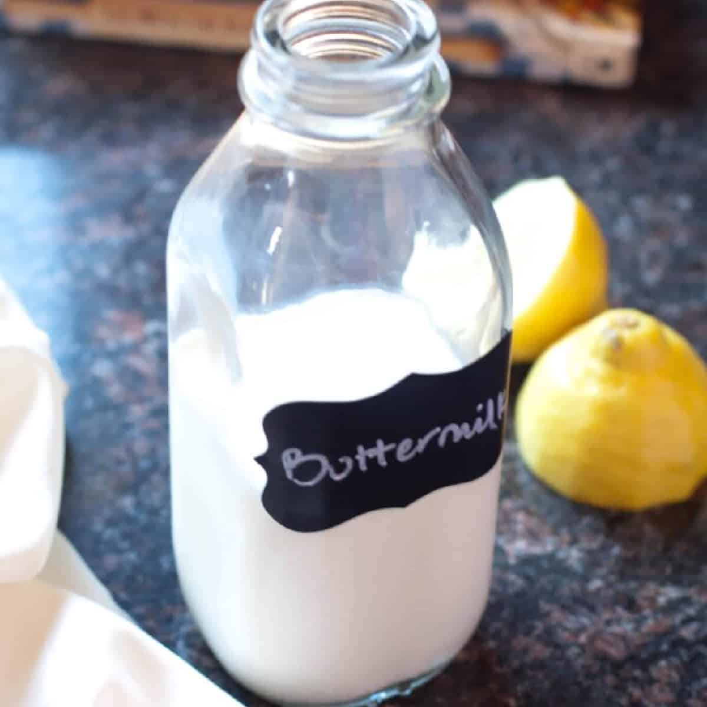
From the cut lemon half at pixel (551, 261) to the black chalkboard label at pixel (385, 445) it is 17 centimeters.
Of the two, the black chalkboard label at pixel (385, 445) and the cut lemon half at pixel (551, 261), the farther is the cut lemon half.
